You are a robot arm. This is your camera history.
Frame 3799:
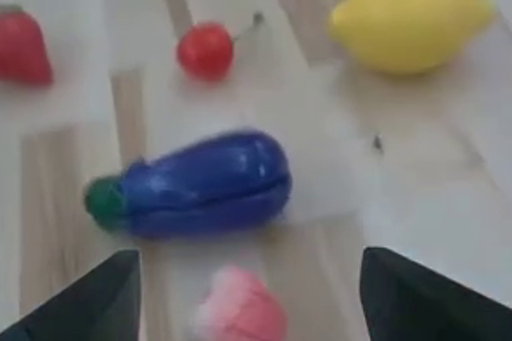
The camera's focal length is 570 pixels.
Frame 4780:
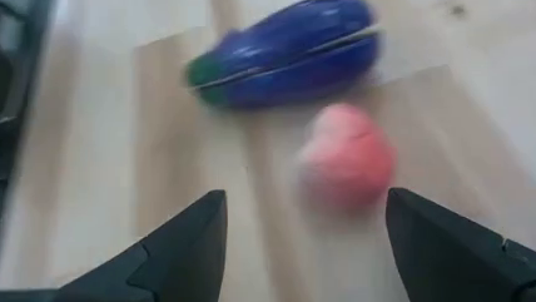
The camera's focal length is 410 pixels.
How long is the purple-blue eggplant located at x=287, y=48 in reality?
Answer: close to 0.067 m
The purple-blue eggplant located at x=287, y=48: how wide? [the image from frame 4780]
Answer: Just about 0.034 m.
